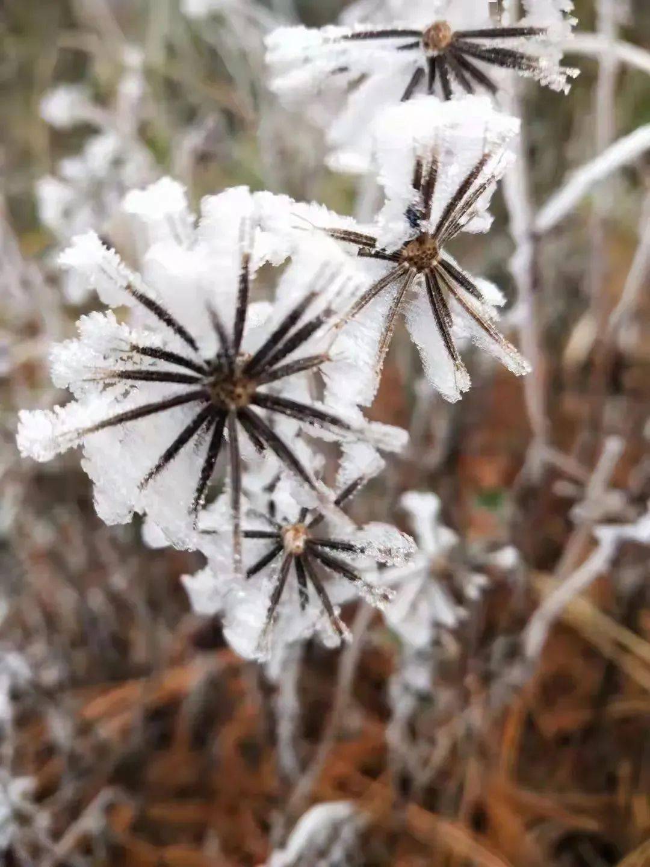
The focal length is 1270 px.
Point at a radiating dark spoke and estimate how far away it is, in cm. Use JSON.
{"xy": [235, 490], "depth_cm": 9.0}
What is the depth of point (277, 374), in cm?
9.0
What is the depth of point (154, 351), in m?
0.092
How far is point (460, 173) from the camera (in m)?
0.090
